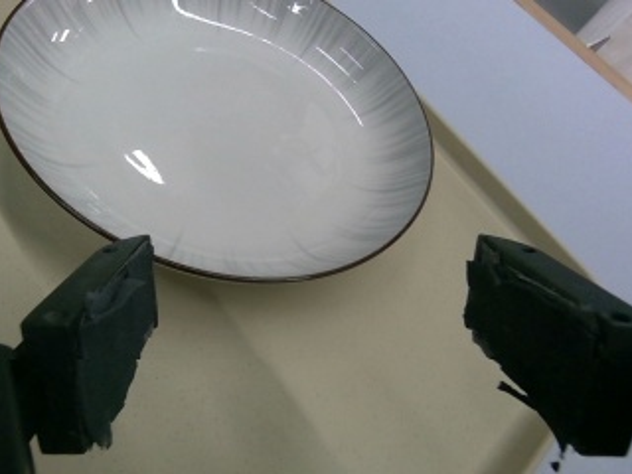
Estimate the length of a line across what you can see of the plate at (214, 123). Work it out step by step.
Real span ≈ 16.9 cm
Edge pixels: (8, 140), (429, 140)
Span in the image = 429 − 8 = 421 px
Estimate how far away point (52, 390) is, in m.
0.064
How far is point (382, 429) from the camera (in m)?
0.158
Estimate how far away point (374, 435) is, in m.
0.156
